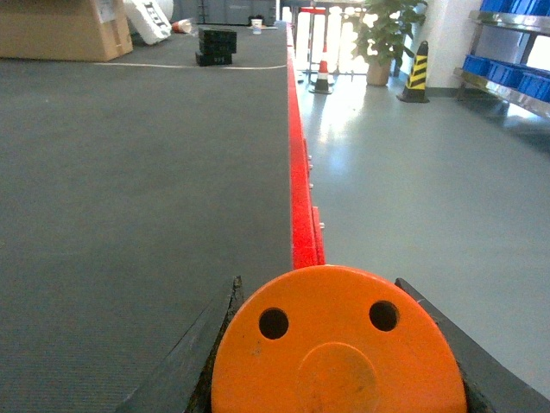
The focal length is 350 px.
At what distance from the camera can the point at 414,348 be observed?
0.063 meters

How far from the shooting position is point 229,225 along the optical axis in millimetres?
474

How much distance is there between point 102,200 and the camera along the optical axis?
20.53 inches

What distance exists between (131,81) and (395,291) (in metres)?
1.288

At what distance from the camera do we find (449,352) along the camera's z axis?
6.3 cm

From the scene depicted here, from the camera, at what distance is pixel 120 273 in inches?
15.18

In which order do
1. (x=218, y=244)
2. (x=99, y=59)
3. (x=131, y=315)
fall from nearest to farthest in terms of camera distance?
(x=131, y=315) → (x=218, y=244) → (x=99, y=59)

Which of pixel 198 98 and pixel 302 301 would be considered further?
pixel 198 98

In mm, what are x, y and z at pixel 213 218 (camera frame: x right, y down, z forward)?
(-86, 17, 486)

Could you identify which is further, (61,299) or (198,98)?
(198,98)

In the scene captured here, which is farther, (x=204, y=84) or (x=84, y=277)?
(x=204, y=84)

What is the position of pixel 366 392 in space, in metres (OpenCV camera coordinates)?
(0.016, 0.033, 0.061)

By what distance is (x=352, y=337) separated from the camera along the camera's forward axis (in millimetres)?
64

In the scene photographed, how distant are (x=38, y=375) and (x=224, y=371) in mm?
308

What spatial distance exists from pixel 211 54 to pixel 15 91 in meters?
0.691

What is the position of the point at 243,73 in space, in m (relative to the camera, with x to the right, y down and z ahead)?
(-0.117, -0.495, 1.311)

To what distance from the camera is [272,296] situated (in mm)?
67

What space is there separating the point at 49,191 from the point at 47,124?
1.156 feet

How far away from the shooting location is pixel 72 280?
0.375 m

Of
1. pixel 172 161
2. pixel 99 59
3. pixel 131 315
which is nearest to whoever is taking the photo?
pixel 131 315

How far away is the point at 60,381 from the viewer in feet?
0.919

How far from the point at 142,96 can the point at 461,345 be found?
1.106 meters

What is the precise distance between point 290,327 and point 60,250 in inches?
17.20
